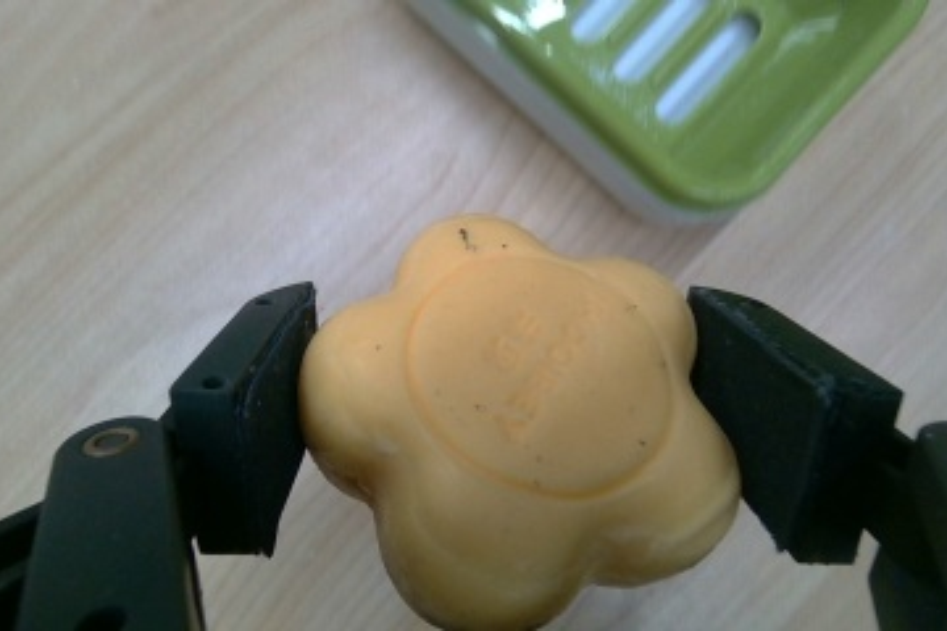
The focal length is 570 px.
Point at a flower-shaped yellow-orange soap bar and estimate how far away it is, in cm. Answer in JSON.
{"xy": [519, 419], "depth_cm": 6.7}
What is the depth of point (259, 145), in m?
0.171
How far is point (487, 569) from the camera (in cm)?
6.5
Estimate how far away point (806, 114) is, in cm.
14.0
